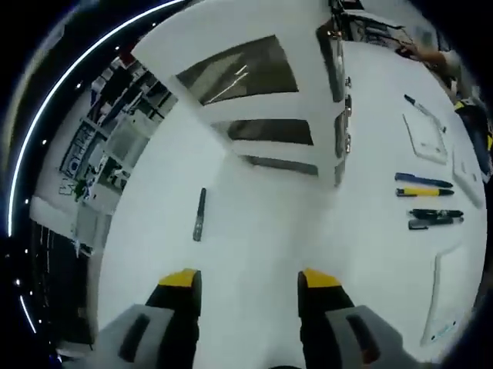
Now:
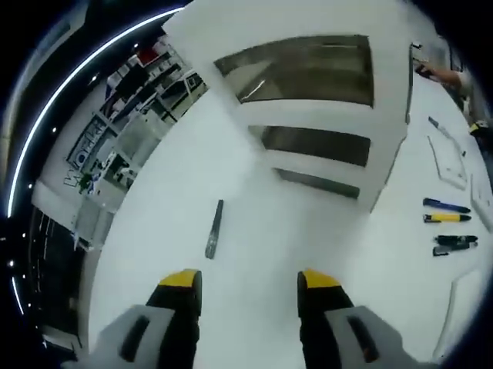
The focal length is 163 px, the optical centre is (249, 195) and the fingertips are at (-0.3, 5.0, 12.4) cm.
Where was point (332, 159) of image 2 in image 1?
[286, 142]
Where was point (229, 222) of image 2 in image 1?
[211, 207]
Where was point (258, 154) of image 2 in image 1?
[227, 145]
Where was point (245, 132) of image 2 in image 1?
[211, 129]
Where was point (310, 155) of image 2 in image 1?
[268, 141]
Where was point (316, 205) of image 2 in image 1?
[284, 185]
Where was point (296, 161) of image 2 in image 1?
[258, 147]
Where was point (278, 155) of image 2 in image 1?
[243, 144]
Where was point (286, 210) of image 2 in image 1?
[258, 192]
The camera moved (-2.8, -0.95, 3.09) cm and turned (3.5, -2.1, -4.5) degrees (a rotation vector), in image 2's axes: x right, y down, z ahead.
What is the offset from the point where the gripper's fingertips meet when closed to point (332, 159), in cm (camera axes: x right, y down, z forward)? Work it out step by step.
Same point in image 1: (286, 142)
Lens distortion: too large to triangulate
Depth ≈ 13.5 cm
Right of the camera ≈ 7.7 cm
Down from the camera ≈ -3.4 cm
From the fingertips = (right, down, depth) - fingertips = (7.7, -3.4, 13.5) - (-0.3, 5.0, 12.4) = (8.0, -8.4, 1.1) cm
Would the fingertips close on that exact spot? no
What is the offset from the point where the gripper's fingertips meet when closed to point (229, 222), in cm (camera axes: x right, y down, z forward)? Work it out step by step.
Same point in image 1: (211, 207)
Lens distortion: too large to triangulate
Depth ≈ 26.5 cm
Right of the camera = (x - centre x) · depth / focal length = (229 - 249) · 26.5 / 163 = -3.3 cm
Down from the camera = (y - centre y) · depth / focal length = (222 - 195) · 26.5 / 163 = 4.4 cm
From the fingertips = (right, down, depth) - fingertips = (-3.3, 4.4, 26.5) - (-0.3, 5.0, 12.4) = (-3.0, -0.6, 14.1) cm
Would the fingertips close on that exact spot? no
